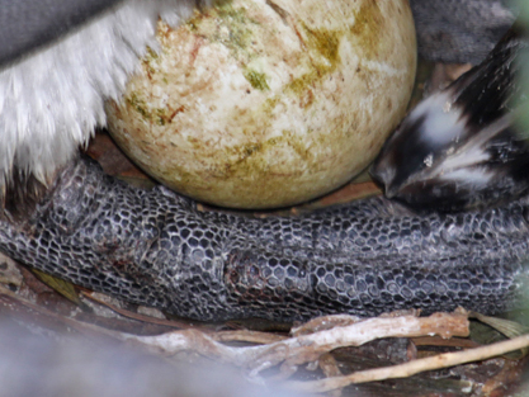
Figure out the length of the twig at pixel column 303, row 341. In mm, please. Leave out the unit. 63
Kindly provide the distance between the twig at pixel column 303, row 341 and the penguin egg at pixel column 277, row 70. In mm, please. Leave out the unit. 51
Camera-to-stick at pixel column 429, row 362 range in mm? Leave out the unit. 208
